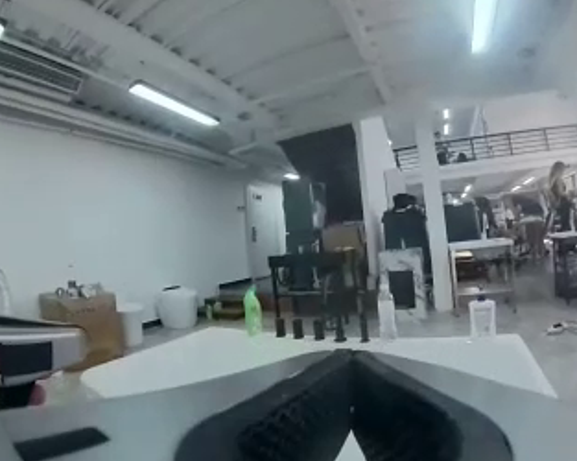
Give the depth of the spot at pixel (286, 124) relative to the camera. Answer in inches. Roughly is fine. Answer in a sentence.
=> In this image, the depth of the spot at pixel (286, 124) is roughly 157 in.
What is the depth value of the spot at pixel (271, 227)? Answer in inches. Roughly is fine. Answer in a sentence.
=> The spot at pixel (271, 227) lies at roughly 246 in from the camera.
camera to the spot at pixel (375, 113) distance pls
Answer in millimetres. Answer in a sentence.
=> The spot at pixel (375, 113) appears at a camera distance of 3358 mm.
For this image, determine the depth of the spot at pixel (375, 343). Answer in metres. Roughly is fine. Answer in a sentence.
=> The z-distance from the camera to the spot at pixel (375, 343) is 1.02 m.
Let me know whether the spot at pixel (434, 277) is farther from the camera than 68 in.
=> Yes.
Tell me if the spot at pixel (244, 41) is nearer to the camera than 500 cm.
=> Yes.
